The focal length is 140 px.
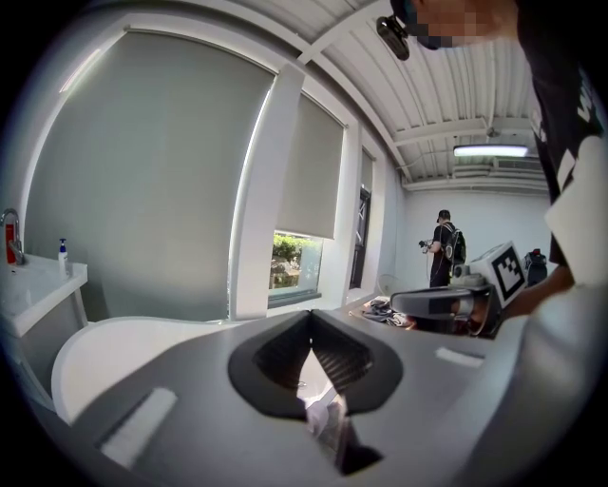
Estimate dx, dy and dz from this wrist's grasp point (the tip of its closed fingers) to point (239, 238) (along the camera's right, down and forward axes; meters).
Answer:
(-0.375, -0.072, 0.619)

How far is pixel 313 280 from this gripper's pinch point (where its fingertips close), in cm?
150.7

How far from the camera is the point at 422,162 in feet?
6.89

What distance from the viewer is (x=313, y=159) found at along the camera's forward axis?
1.19 metres

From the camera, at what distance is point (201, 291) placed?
0.71 meters

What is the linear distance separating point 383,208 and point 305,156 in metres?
1.39

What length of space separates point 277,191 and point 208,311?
0.87 m

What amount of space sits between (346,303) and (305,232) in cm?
88.8

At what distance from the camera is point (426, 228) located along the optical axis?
8.139 feet

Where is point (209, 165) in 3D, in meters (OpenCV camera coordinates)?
(-0.578, -0.447, 0.684)

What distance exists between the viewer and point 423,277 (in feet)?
7.97

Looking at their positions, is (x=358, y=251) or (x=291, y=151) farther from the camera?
(x=358, y=251)

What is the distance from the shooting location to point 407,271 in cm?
268.9

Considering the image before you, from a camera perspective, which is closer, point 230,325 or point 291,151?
point 230,325

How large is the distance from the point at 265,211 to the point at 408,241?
311.8 centimetres

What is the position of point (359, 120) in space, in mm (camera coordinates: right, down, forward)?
(629, -1475, 1363)

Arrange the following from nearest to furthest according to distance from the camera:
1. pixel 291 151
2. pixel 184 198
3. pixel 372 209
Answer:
pixel 184 198 → pixel 291 151 → pixel 372 209

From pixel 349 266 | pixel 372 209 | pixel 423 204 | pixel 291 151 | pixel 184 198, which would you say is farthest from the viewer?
pixel 423 204

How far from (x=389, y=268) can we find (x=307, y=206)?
1.97 m

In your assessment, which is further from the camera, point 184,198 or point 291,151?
point 291,151

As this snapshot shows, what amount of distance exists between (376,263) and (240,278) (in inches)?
71.31

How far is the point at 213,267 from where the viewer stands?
0.76 m

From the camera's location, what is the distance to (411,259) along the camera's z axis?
2647 mm

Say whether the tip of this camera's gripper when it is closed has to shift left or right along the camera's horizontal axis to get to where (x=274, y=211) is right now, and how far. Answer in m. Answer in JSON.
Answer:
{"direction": "left", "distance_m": 0.209}

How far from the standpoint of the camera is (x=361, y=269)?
2.07m

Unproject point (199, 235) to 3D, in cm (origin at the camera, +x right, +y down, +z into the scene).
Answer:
(-61.1, -3.6, 69.7)

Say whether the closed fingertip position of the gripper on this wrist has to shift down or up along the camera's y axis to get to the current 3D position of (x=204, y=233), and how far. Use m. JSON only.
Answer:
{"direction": "up", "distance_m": 0.101}
